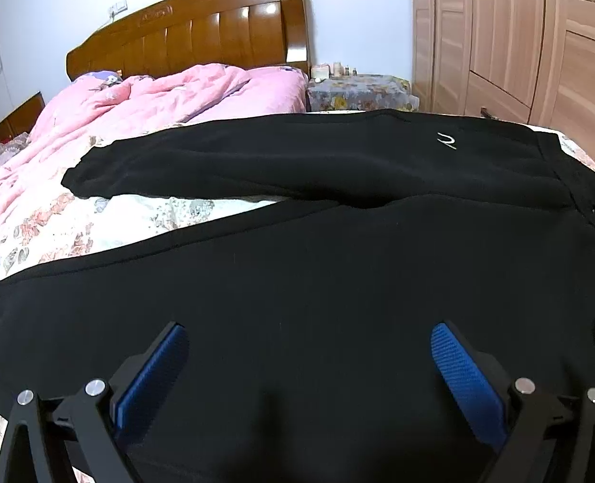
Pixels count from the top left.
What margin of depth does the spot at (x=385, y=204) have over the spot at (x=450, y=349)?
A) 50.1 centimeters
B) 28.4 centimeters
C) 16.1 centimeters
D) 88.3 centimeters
C)
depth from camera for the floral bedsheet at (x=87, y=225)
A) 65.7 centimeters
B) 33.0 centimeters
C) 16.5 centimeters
B)
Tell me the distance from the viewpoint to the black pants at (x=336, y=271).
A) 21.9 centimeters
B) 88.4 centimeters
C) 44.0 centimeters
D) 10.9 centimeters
A)
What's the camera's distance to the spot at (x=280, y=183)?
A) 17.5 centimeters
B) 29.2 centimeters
B)
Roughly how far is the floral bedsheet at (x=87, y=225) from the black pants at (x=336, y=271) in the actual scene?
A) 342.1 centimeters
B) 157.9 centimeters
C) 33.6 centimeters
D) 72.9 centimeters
C)
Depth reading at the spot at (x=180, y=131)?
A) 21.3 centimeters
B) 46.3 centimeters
B)
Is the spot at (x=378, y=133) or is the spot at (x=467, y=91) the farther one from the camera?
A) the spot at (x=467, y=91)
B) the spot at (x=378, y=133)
A)
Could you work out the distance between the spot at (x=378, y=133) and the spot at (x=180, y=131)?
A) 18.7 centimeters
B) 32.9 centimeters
B)
